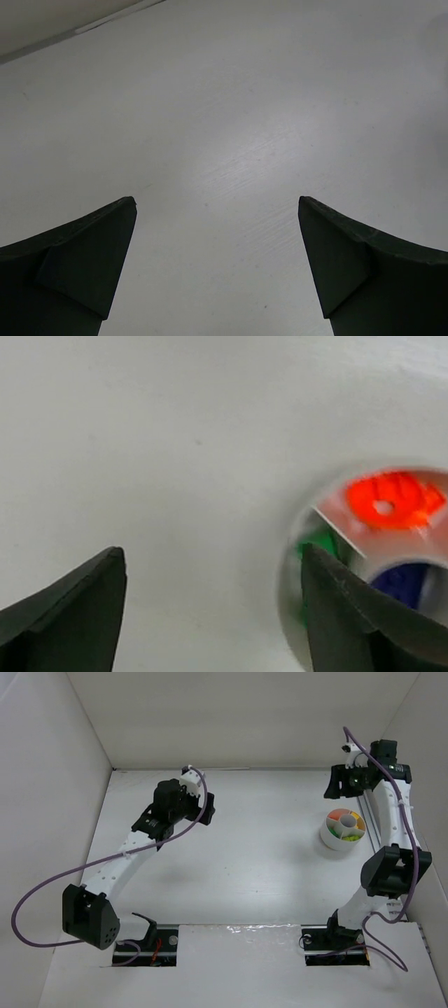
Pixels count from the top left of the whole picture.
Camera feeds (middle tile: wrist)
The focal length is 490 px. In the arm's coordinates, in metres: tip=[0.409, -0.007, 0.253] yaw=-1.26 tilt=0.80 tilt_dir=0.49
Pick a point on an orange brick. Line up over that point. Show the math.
Orange brick: pixel (396, 502)
Where the gripper would land: (278, 491)
Gap right in the picture ≈ 0.080 m
Gap up in the picture ≈ -0.004 m
Picture right, in the arm's axes = (cos(yaw), sin(yaw)) = (cos(-1.26), sin(-1.26)) = (0.306, -0.952)
Picture up, in the arm's axes = (-sin(yaw), cos(yaw)) = (0.952, 0.306)
Move = gap right · picture right + gap up · picture up = 0.080 · (0.306, -0.952) + (-0.004) · (0.952, 0.306) = (0.021, -0.077) m
Goal = tip + move = (0.409, -0.007) + (0.021, -0.077) = (0.430, -0.084) m
Length of the move = √(0.021² + (-0.077)²) = 0.080 m
Lined up to begin with (within 0.02 m)? 0.080 ≥ 0.02, so no
